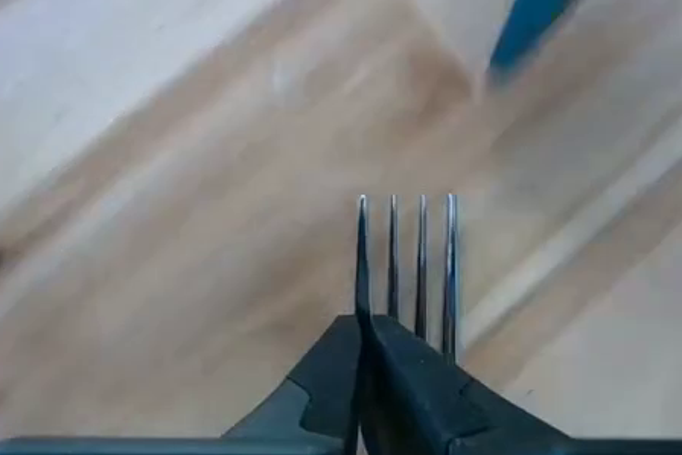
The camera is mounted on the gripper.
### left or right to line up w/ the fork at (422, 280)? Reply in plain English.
The fork at (422, 280) is positioned to the gripper's right.

